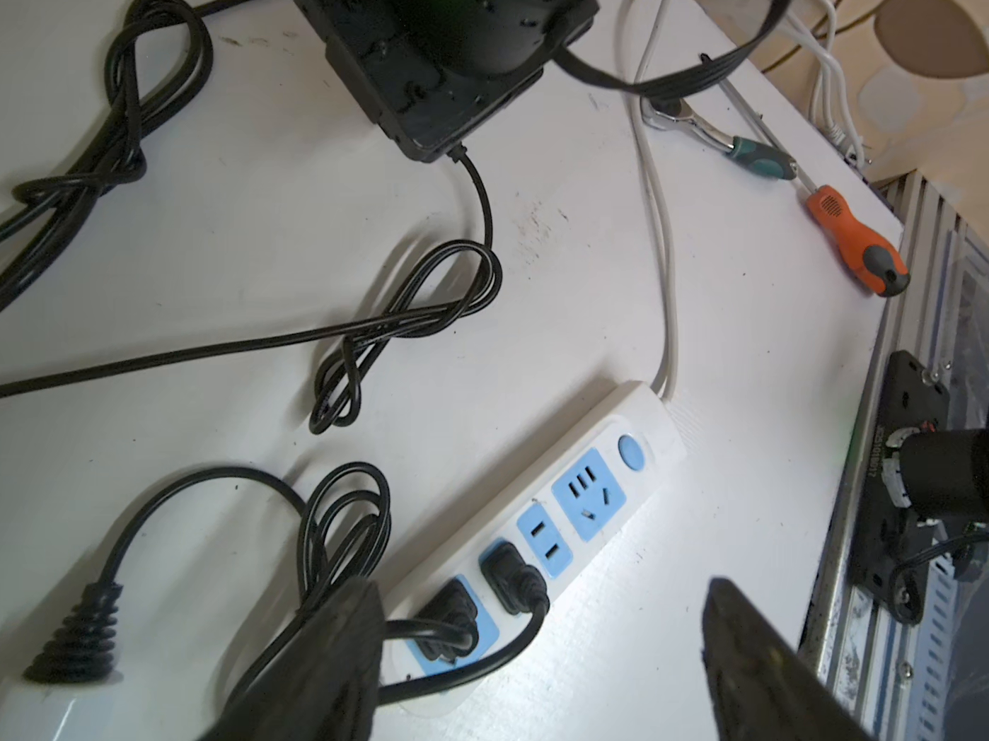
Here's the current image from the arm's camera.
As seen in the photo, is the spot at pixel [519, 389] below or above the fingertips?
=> The spot at pixel [519, 389] appears above the fingertips in the photo.
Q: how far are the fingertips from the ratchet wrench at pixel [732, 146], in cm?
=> approx 38.1 cm
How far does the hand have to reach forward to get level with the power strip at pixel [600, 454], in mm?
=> Roughly 140 mm ahead of the tips.
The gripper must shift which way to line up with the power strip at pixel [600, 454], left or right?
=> Looks like right.
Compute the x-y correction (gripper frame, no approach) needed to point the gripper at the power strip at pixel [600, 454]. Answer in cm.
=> It's 3.2 cm right and 8.4 cm down in the gripper's frame.
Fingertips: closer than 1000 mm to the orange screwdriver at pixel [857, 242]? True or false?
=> true
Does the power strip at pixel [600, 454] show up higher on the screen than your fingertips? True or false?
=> True.
